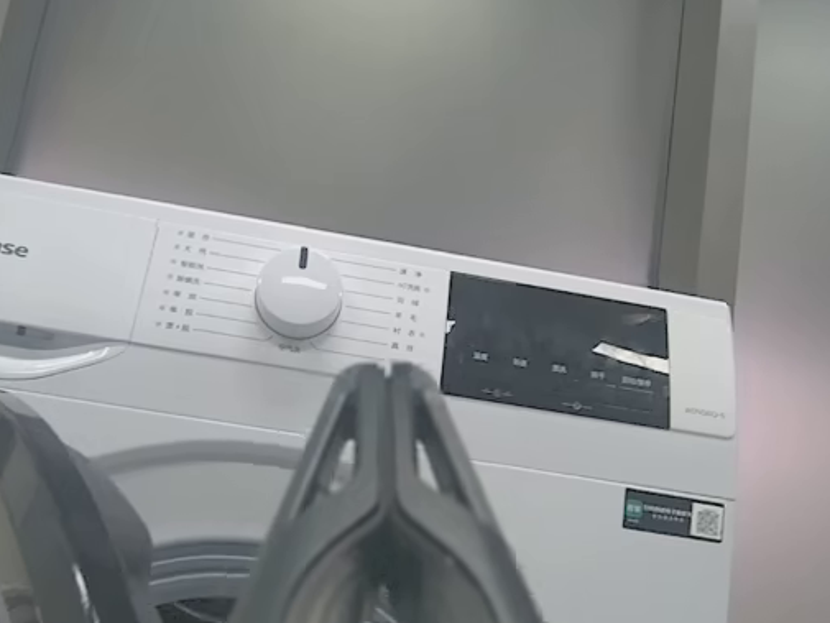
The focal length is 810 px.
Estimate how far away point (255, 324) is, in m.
0.485
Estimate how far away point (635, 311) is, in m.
0.524
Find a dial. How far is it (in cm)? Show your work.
Position in the image: (299, 296)
Endpoints: (256, 309), (340, 281)
Size in pixels = sqrt((340 - 256)^2 + (309 - 281)^2) = 89 px
True size ≈ 5.3 cm
Depth = focal length * true size / size in pixels = 810 * 5.3 / 89 = 48.2 cm
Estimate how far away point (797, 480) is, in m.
1.476
